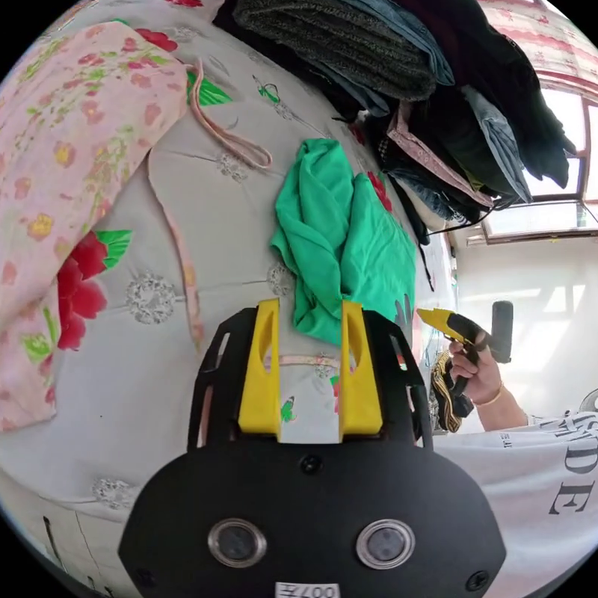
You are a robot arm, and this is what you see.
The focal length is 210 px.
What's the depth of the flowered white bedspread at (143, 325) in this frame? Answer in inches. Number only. 4.6
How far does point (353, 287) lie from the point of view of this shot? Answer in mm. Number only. 218
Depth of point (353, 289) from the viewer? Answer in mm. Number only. 219
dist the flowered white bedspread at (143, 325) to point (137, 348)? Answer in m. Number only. 0.016
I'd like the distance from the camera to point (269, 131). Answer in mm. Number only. 206
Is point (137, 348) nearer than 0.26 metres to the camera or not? Yes
